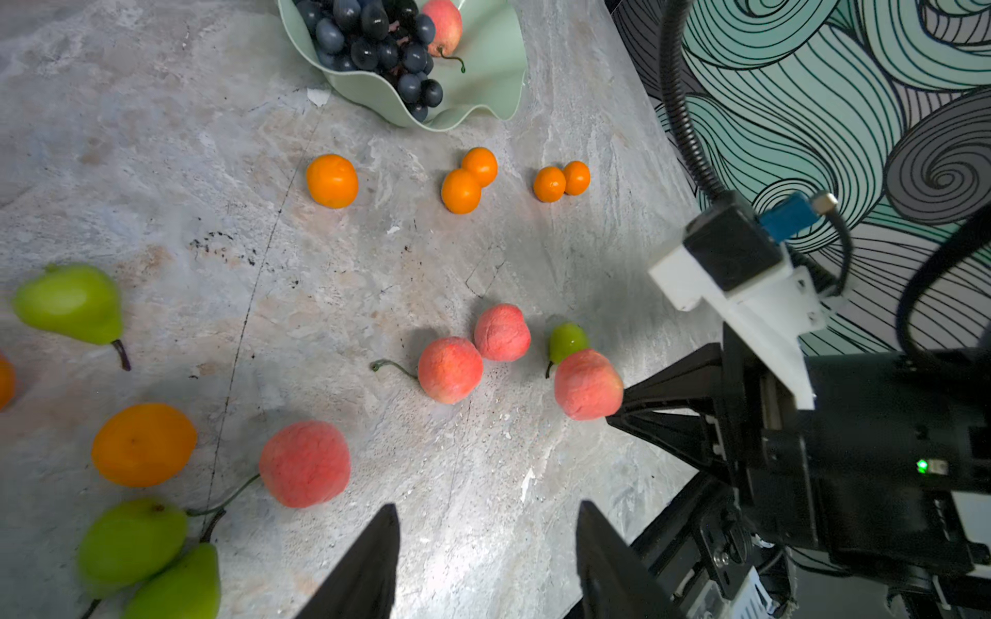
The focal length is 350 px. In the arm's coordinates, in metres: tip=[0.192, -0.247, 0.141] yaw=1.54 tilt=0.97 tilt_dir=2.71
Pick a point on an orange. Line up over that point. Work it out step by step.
Orange: pixel (146, 441)
Going straight down, the gripper lands at: (369, 497)
Error right in the image ≈ -0.099 m
Error up in the image ≈ 0.023 m
Image right, in the arm's axes = (cos(yaw), sin(yaw)) = (cos(1.54), sin(1.54)) = (0.031, 1.000)
Image up, in the arm's axes = (-sin(yaw), cos(yaw)) = (-1.000, 0.031)
Move = error right * image right + error up * image up = -0.099 * (0.031, 1.000) + 0.023 * (-1.000, 0.031) = (-0.026, -0.098) m
New position = tip + move = (0.192, -0.247) + (-0.026, -0.098) = (0.166, -0.345) m
Length of the move = sqrt((-0.026)^2 + (-0.098)^2) = 0.101 m
Lined up before moving (within 0.02 m)? 0.101 >= 0.02, so no
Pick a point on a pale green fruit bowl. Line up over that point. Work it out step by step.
Pale green fruit bowl: pixel (486, 88)
Going straight down, the gripper lands at: (369, 497)
Error right in the image ≈ 0.054 m
Error up in the image ≈ 0.304 m
Image right, in the arm's axes = (cos(yaw), sin(yaw)) = (cos(1.54), sin(1.54)) = (0.031, 1.000)
Image up, in the arm's axes = (-sin(yaw), cos(yaw)) = (-1.000, 0.031)
Move = error right * image right + error up * image up = 0.054 * (0.031, 1.000) + 0.304 * (-1.000, 0.031) = (-0.302, 0.063) m
New position = tip + move = (0.192, -0.247) + (-0.302, 0.063) = (-0.110, -0.184) m
Length of the move = sqrt((-0.302)^2 + 0.063^2) = 0.309 m
Lined up before moving (within 0.02 m)? 0.309 >= 0.02, so no
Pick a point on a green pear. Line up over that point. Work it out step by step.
Green pear: pixel (80, 295)
Going straight down, the gripper lands at: (369, 497)
Error right in the image ≈ -0.135 m
Error up in the image ≈ 0.078 m
Image right, in the arm's axes = (cos(yaw), sin(yaw)) = (cos(1.54), sin(1.54)) = (0.031, 1.000)
Image up, in the arm's axes = (-sin(yaw), cos(yaw)) = (-1.000, 0.031)
Move = error right * image right + error up * image up = -0.135 * (0.031, 1.000) + 0.078 * (-1.000, 0.031) = (-0.082, -0.133) m
New position = tip + move = (0.192, -0.247) + (-0.082, -0.133) = (0.110, -0.380) m
Length of the move = sqrt((-0.082)^2 + (-0.133)^2) = 0.156 m
Lined up before moving (within 0.02 m)? 0.156 >= 0.02, so no
